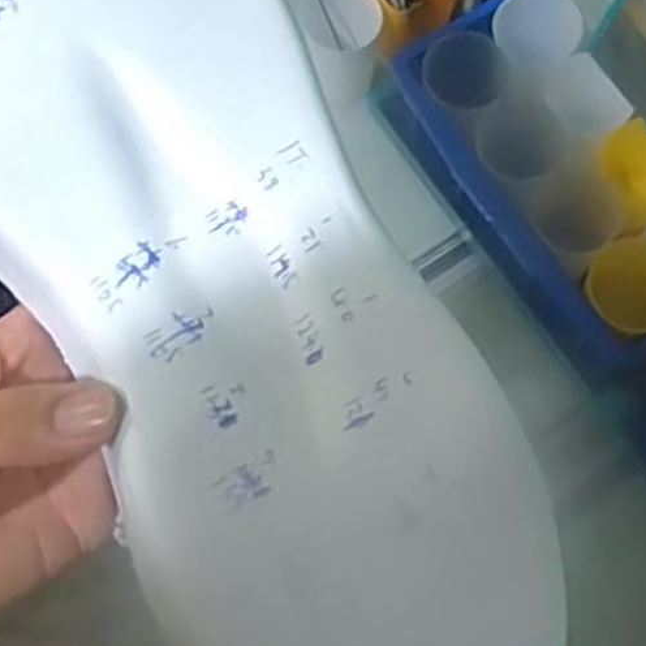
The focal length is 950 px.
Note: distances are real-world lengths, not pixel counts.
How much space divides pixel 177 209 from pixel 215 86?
0.123 ft

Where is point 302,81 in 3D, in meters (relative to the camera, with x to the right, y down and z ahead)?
(-0.006, -0.070, 0.272)

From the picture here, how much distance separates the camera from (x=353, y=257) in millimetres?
258

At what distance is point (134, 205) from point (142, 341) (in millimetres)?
40

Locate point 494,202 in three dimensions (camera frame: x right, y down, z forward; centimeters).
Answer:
(11.9, -8.4, 64.5)

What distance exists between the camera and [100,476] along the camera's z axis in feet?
1.004

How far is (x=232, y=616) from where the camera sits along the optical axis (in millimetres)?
231

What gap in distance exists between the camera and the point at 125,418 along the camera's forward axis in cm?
24.4

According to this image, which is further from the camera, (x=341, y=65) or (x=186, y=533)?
(x=341, y=65)

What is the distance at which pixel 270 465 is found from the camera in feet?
0.790

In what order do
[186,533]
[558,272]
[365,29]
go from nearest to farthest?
1. [186,533]
2. [558,272]
3. [365,29]

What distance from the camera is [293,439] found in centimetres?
24.3

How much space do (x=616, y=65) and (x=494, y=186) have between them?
151 millimetres

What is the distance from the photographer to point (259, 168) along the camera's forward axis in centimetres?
26.9

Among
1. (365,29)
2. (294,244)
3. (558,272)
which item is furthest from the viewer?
(365,29)

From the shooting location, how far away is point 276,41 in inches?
10.69

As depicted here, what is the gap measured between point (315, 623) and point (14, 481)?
11.2cm

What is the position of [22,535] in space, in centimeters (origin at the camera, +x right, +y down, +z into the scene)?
(-8.8, 6.2, 29.4)

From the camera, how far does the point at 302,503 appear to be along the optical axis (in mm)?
239

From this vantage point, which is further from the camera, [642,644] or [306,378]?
[642,644]

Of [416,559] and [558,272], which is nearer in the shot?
[416,559]

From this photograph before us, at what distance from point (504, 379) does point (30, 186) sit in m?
0.567

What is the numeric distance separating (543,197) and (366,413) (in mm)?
412
